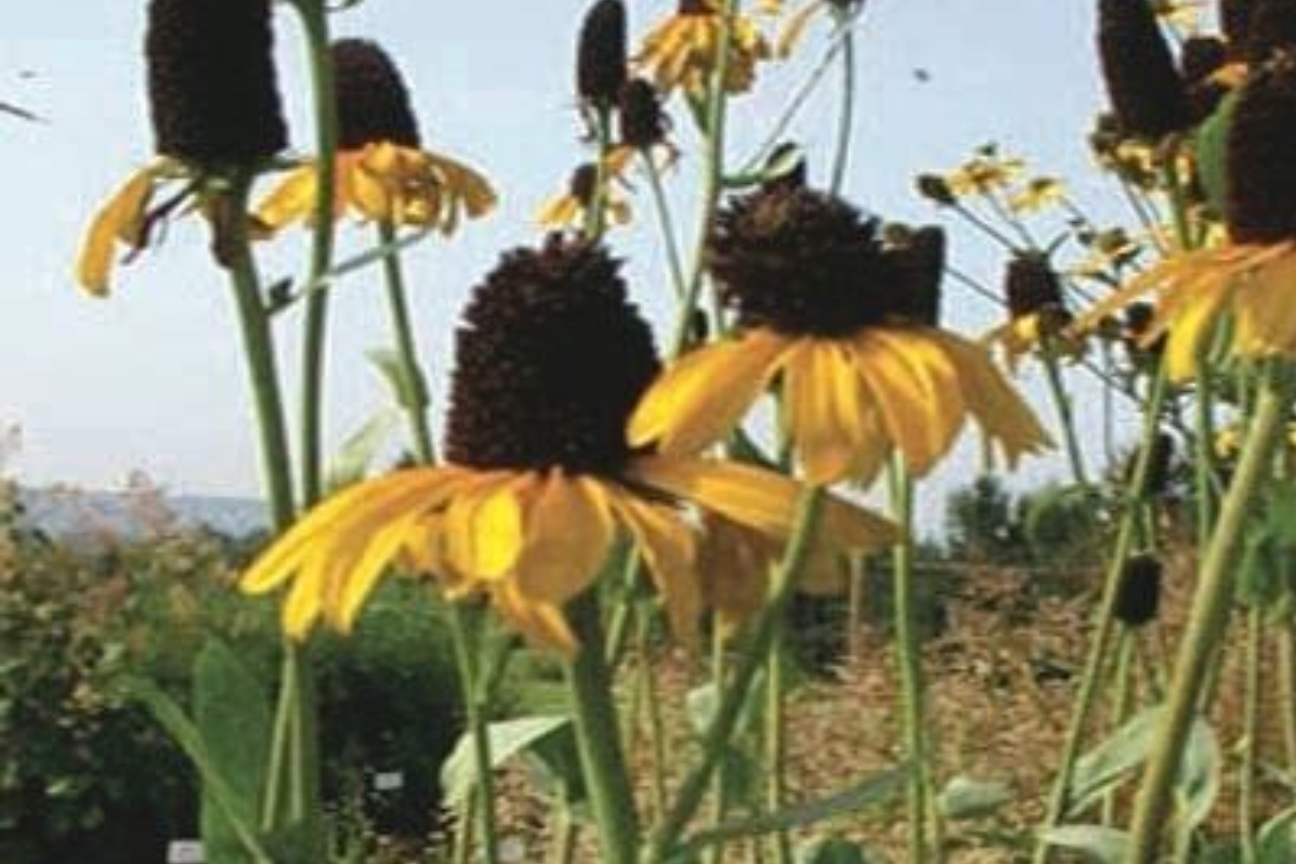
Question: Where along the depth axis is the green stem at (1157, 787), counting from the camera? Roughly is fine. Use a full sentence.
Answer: The camera is separated from the green stem at (1157, 787) by 723 millimeters.

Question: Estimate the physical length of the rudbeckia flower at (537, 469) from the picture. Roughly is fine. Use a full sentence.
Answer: The actual length of the rudbeckia flower at (537, 469) is close to 102 millimeters.

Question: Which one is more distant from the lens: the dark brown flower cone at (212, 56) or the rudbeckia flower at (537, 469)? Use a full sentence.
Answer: Of the two, the dark brown flower cone at (212, 56) and the rudbeckia flower at (537, 469), the farther is the dark brown flower cone.

